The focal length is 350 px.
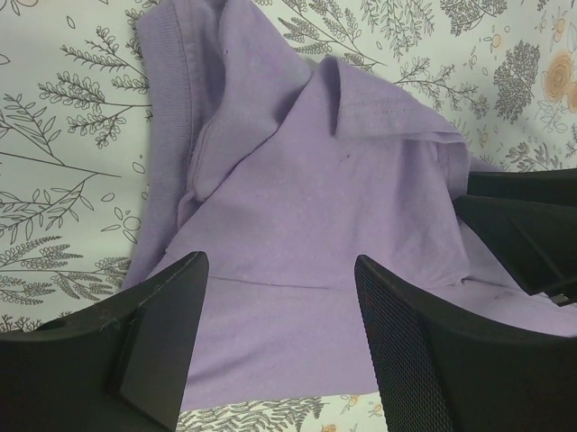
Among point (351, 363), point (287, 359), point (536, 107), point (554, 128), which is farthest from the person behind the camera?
point (554, 128)

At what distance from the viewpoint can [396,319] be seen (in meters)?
0.094

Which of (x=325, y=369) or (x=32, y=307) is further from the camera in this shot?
(x=325, y=369)

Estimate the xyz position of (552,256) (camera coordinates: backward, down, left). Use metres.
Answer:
(-0.223, 0.024, -0.173)

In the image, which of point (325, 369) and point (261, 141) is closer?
point (261, 141)

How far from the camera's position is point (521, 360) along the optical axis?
0.045m

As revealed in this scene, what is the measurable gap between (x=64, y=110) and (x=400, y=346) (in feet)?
0.538

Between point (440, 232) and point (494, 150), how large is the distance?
0.113 m

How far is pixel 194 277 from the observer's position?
5.15 inches

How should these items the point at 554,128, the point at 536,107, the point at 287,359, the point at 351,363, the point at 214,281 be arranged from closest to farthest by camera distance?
the point at 214,281
the point at 287,359
the point at 351,363
the point at 536,107
the point at 554,128

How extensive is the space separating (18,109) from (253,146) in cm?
10.2

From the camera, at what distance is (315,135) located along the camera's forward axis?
0.633 feet

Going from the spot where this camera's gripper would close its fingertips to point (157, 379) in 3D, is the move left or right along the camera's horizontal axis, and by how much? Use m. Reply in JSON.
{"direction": "left", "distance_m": 0.032}

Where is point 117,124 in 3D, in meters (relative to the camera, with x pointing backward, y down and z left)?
(-0.166, -0.045, 0.077)

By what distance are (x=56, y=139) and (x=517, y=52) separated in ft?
1.066

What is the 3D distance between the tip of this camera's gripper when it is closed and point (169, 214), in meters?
0.070

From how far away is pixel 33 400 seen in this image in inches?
2.07

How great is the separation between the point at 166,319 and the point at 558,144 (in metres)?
0.399

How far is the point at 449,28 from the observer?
23.8cm

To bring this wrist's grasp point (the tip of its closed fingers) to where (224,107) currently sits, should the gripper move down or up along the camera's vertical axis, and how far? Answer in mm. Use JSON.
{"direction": "up", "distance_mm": 68}

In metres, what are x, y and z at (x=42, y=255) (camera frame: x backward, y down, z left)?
(-0.168, 0.017, 0.115)

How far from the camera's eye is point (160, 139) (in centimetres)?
17.5

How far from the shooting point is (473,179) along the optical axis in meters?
0.256

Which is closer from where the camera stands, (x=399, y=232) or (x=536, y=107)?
(x=399, y=232)

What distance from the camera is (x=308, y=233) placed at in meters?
0.222

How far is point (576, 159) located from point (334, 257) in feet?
1.015

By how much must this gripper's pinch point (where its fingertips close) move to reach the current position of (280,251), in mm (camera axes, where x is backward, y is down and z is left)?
(-71, 2, -1)
